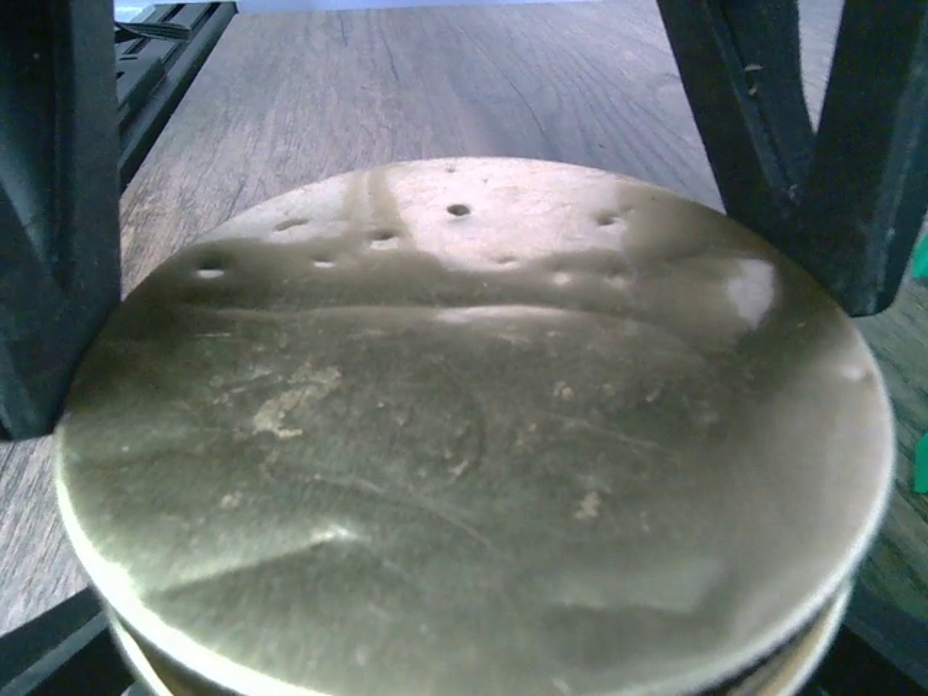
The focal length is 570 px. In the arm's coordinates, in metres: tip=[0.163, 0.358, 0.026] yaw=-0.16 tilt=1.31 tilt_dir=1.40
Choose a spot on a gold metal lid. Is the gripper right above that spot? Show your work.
Gold metal lid: at (456, 427)
Spot straight below the gripper: (470, 552)
Error right in the image ≈ -0.002 m
Error up in the image ≈ -0.018 m (measured in the arm's xy plane; from this camera angle, the point appears above the landing spot)
Image right, in the arm's axes = (cos(yaw), sin(yaw)) = (cos(-0.16), sin(-0.16)) = (0.987, -0.159)
Image up, in the arm's axes = (-sin(yaw), cos(yaw)) = (0.159, 0.987)
Move = error right · image right + error up · image up = -0.002 · (0.987, -0.159) + (-0.018) · (0.159, 0.987) = (-0.005, -0.017) m
Target = tip + move = (0.163, 0.358) + (-0.005, -0.017) = (0.158, 0.341) m
Distance to move = √((-0.005)² + (-0.017)²) = 0.018 m
Lined up (within 0.02 m)? 0.018 < 0.02, so yes
